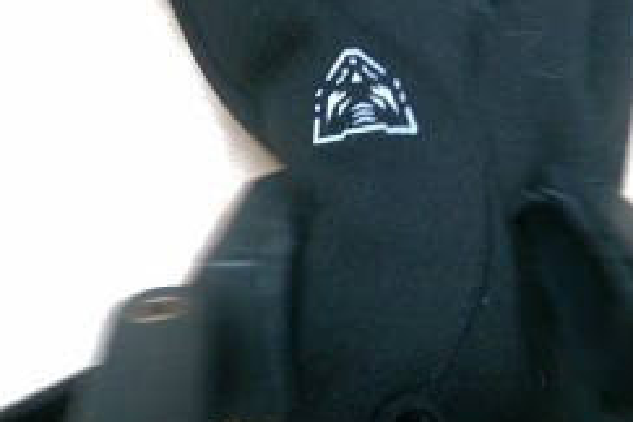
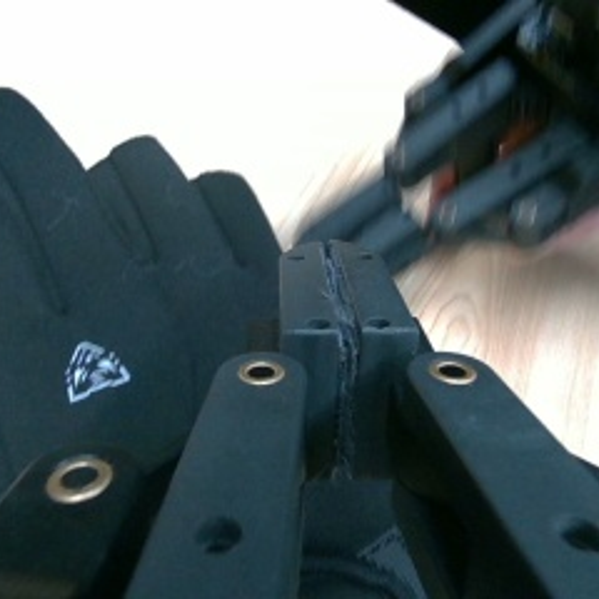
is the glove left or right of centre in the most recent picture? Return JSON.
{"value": "left"}

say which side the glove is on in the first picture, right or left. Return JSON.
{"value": "right"}

